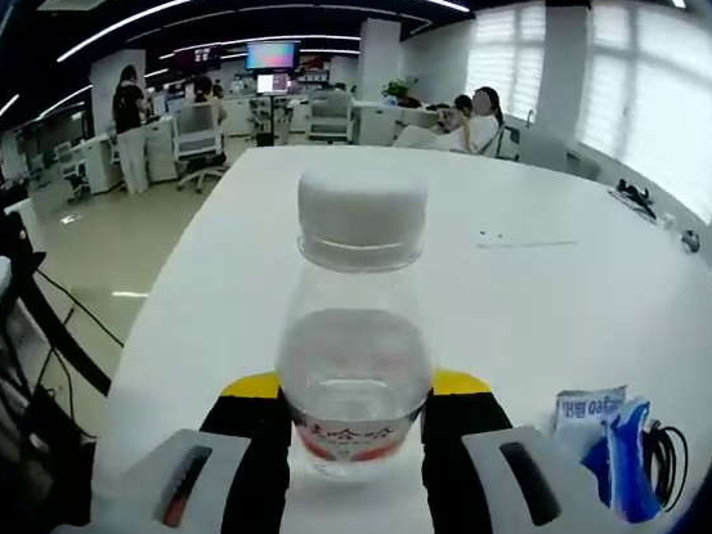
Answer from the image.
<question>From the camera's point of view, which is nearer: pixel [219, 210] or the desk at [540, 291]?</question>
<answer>The desk at [540, 291].</answer>
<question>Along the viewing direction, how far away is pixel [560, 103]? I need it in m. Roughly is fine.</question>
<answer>1.96 meters.</answer>
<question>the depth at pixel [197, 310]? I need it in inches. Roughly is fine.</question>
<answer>10 inches.</answer>
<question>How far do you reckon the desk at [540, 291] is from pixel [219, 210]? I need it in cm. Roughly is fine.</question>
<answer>51 centimeters.</answer>
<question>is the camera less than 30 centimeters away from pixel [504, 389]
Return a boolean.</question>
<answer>True</answer>
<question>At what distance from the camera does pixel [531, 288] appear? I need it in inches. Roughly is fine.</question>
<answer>12 inches.</answer>
